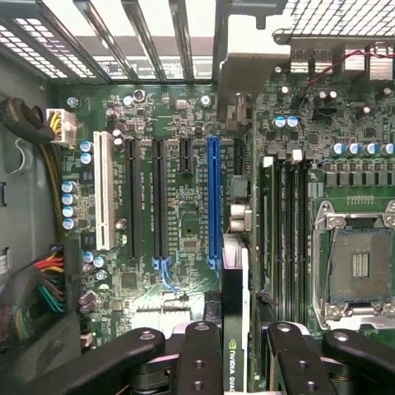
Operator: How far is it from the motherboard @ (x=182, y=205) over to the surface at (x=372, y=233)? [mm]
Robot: The distance is about 151 millimeters.
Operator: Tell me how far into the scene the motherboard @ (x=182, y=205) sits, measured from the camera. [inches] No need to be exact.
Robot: Roughly 10 inches.
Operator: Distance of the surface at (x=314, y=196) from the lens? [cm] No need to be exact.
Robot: Close to 25 centimeters.
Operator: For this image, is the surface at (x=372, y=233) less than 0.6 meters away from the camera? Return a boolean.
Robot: True
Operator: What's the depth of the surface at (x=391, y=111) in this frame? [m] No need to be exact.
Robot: Around 0.24 meters.
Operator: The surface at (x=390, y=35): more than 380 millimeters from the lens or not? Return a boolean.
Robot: False
